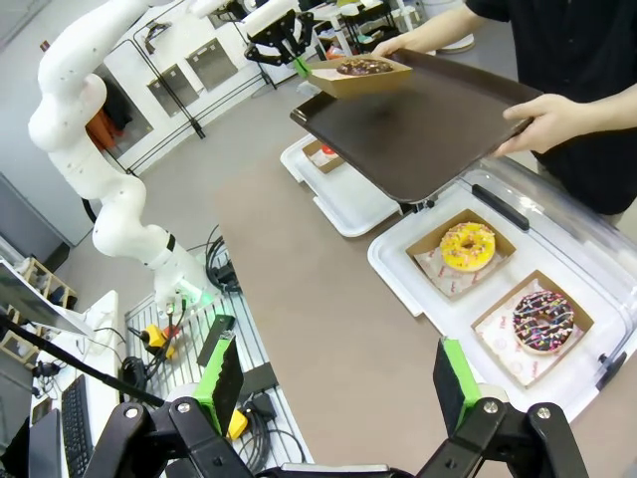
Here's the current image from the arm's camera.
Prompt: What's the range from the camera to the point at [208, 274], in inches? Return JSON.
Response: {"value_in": 40.9}

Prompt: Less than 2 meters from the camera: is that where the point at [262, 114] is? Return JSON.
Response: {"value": false}

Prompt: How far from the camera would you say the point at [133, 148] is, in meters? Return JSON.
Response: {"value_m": 3.779}

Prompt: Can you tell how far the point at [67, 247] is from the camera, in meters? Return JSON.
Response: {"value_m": 3.824}

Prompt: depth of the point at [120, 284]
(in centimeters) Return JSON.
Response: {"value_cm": 267.0}

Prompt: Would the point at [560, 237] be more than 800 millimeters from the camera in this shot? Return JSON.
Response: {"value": false}

